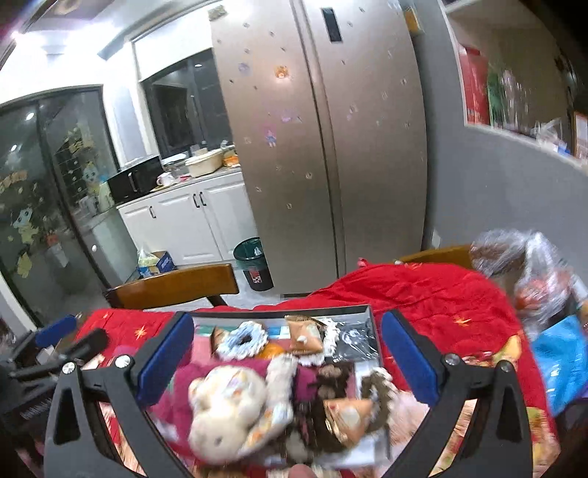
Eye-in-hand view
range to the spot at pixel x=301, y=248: 121.8 centimetres
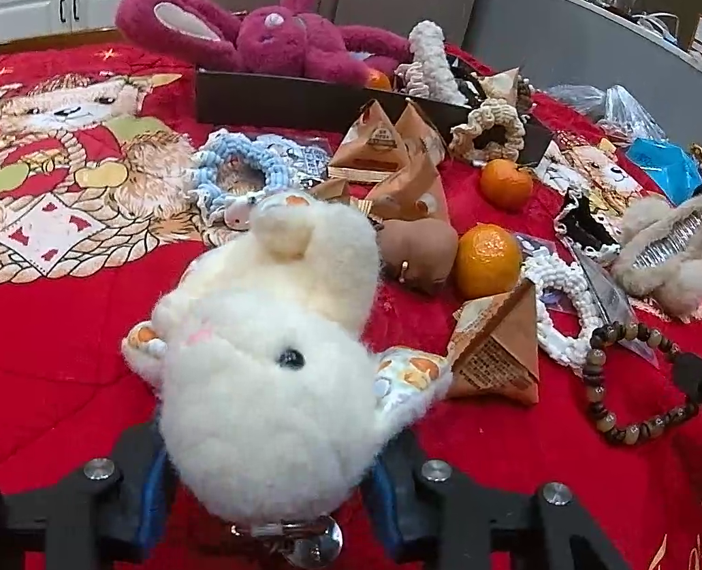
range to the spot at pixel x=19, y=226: 15.8 centimetres
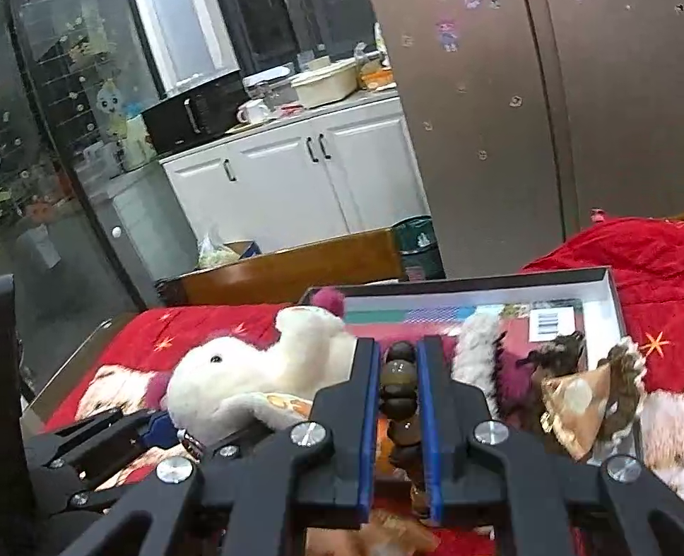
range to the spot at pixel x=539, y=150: 103.9 centimetres
